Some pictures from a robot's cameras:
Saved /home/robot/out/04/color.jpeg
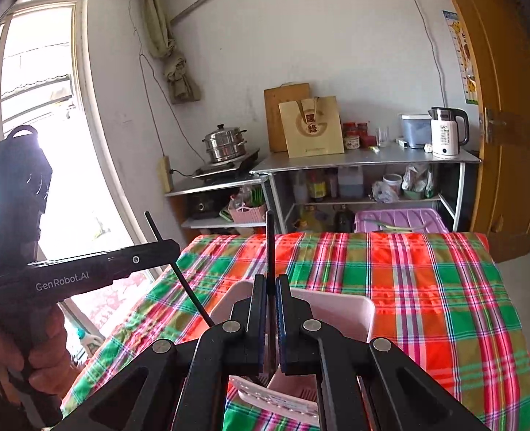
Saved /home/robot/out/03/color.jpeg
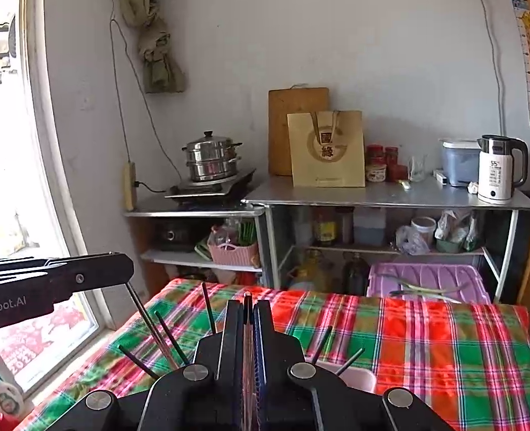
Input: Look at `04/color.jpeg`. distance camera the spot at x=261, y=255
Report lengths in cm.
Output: It's 50.1 cm away.
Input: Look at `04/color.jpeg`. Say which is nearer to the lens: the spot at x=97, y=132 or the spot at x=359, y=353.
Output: That's the spot at x=359, y=353.
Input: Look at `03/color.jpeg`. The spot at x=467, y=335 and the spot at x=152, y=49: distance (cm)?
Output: ~177.3 cm
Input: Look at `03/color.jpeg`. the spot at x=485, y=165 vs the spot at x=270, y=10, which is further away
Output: The spot at x=270, y=10 is the farther one.
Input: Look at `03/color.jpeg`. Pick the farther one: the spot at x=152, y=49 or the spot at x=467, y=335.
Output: The spot at x=152, y=49 is further.
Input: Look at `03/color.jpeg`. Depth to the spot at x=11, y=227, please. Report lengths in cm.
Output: Roughly 284.5 cm.
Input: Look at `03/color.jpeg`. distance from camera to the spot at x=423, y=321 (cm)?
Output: That's 47.9 cm.
